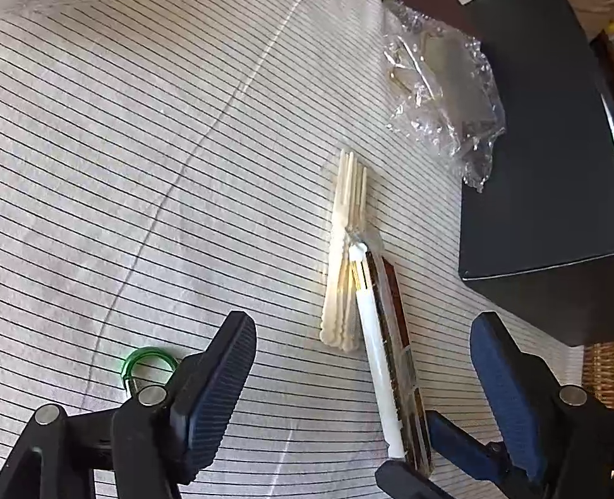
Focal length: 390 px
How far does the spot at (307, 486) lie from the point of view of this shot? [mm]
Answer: 147 mm
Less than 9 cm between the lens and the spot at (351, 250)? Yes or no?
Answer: no
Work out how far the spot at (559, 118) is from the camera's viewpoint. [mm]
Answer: 213 mm
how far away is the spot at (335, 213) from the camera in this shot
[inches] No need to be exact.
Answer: 7 in
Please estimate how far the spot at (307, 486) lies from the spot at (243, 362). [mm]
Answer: 85 mm
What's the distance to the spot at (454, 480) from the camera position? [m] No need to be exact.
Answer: 0.21 m
